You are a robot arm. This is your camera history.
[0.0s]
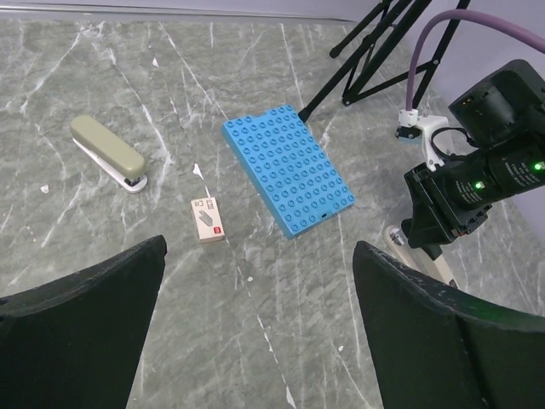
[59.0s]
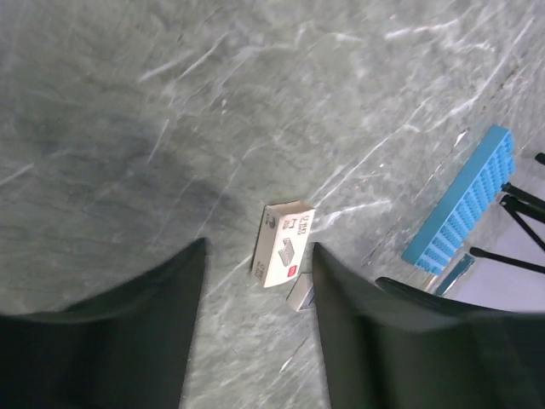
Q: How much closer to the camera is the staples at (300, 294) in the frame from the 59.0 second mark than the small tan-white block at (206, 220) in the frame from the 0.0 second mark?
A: 119 mm.
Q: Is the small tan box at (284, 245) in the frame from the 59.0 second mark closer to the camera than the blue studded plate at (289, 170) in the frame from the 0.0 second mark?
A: Yes.
